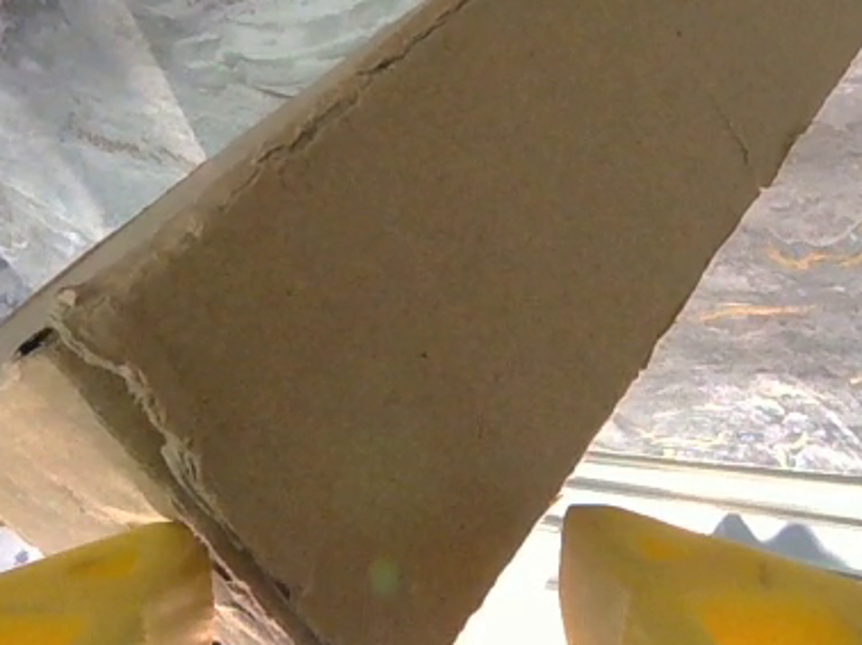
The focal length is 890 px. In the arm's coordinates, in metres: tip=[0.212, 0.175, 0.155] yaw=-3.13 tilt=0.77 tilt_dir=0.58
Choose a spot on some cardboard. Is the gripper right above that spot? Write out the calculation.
Cardboard: pixel (347, 356)
Going straight down, the gripper lands at: (389, 552)
Error right in the picture: about -0.009 m
Error up in the picture: about 0.021 m
Picture right, in the arm's axes = (cos(yaw), sin(yaw)) = (cos(-3.13), sin(-3.13)) = (-1.000, -0.012)
Picture up, in the arm's axes = (-sin(yaw), cos(yaw)) = (0.012, -1.000)
Move = error right * picture right + error up * picture up = -0.009 * (-1.000, -0.012) + 0.021 * (0.012, -1.000) = (0.009, -0.021) m
Target = tip + move = (0.212, 0.175) + (0.009, -0.021) = (0.221, 0.154) m
Distance to move = sqrt(0.009^2 + (-0.021)^2) = 0.023 m
Lined up (within 0.02 m)? 0.023 >= 0.02, so no
